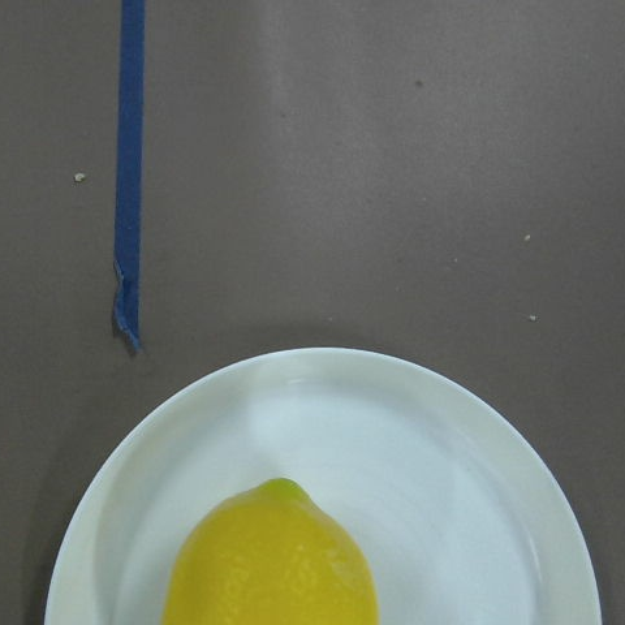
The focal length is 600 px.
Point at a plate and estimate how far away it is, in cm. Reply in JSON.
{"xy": [462, 521], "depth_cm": 22.0}
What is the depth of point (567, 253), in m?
0.244
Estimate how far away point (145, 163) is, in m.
0.237
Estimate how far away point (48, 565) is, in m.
0.213
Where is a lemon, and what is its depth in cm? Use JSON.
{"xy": [266, 560], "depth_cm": 16.4}
